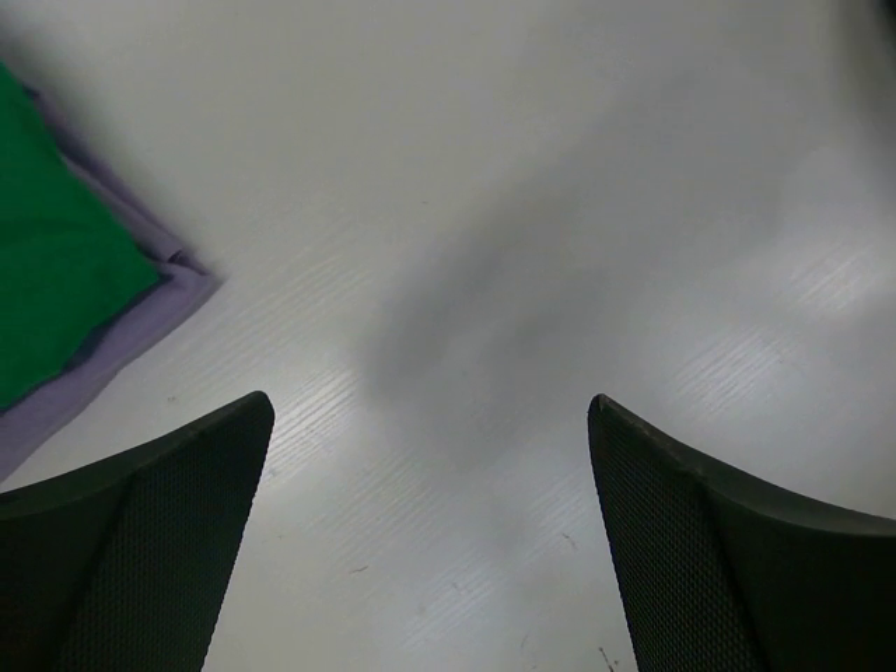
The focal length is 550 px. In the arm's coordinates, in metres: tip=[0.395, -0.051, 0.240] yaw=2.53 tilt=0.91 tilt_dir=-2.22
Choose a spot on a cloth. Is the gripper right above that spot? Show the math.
Cloth: pixel (35, 419)
Going straight down, the gripper lands at: (422, 373)
Gap right in the picture ≈ -0.237 m
Gap up in the picture ≈ -0.029 m
Picture right, in the arm's axes = (cos(yaw), sin(yaw)) = (cos(2.53), sin(2.53)) = (-0.819, 0.574)
Picture up, in the arm's axes = (-sin(yaw), cos(yaw)) = (-0.574, -0.819)
Move = gap right · picture right + gap up · picture up = -0.237 · (-0.819, 0.574) + (-0.029) · (-0.574, -0.819) = (0.211, -0.112) m
Target = tip + move = (0.395, -0.051) + (0.211, -0.112) = (0.606, -0.163) m
Distance to move = √(0.211² + (-0.112)²) = 0.239 m
Lined up (within 0.02 m)? 0.239 ≥ 0.02, so no
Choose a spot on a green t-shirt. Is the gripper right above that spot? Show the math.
Green t-shirt: pixel (73, 266)
Going straight down, the gripper lands at: (422, 373)
Gap right in the picture ≈ -0.194 m
Gap up in the picture ≈ 0.059 m
Picture right, in the arm's axes = (cos(yaw), sin(yaw)) = (cos(2.53), sin(2.53)) = (-0.819, 0.574)
Picture up, in the arm's axes = (-sin(yaw), cos(yaw)) = (-0.574, -0.819)
Move = gap right · picture right + gap up · picture up = -0.194 · (-0.819, 0.574) + 0.059 · (-0.574, -0.819) = (0.125, -0.160) m
Target = tip + move = (0.395, -0.051) + (0.125, -0.160) = (0.520, -0.211) m
Distance to move = √(0.125² + (-0.160)²) = 0.203 m
Lined up (within 0.02 m)? 0.203 ≥ 0.02, so no
